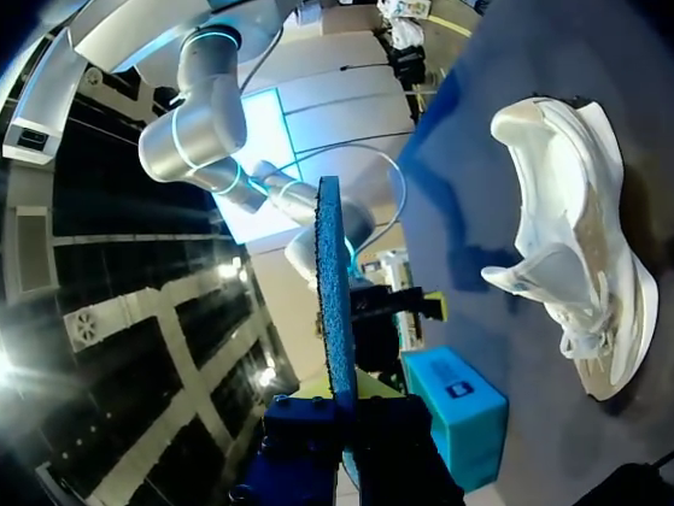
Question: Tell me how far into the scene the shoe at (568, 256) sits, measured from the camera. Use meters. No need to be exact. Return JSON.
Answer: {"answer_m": 0.1}

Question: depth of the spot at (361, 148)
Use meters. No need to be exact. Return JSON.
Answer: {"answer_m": 2.2}

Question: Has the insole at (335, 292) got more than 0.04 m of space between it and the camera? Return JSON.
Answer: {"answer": true}

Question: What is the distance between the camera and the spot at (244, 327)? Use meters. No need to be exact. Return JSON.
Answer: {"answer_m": 5.7}

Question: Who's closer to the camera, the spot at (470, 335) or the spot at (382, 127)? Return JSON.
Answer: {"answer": "spot at (470, 335)"}

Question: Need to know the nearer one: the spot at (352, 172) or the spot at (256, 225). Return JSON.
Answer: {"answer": "spot at (256, 225)"}

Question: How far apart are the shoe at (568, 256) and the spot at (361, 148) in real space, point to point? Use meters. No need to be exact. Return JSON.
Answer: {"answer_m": 2.3}

